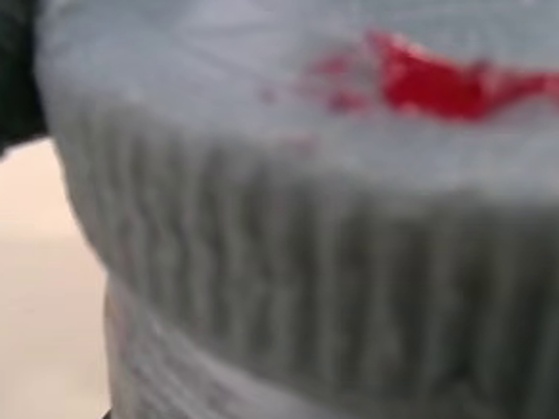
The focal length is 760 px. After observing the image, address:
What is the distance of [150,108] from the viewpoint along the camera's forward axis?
0.05 metres

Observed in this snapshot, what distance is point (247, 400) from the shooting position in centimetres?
5.6

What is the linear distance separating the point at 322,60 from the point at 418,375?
23 mm

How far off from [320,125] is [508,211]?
0.01m

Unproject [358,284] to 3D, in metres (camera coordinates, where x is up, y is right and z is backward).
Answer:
(-0.005, 0.005, -0.049)

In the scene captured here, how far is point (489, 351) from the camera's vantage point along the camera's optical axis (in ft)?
0.16

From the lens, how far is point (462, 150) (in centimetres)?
4.7

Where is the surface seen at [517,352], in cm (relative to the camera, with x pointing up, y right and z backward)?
(-0.9, 1.6, -4.8)

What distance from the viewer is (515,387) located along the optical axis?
0.160 ft

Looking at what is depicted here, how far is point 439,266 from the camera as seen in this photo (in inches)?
1.83

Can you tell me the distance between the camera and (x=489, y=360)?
4.8cm

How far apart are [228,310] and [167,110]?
15 millimetres

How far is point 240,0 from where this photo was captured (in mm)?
60

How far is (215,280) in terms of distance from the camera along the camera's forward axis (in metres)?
0.05

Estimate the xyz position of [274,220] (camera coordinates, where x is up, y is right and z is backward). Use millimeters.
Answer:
(-1, 0, -49)
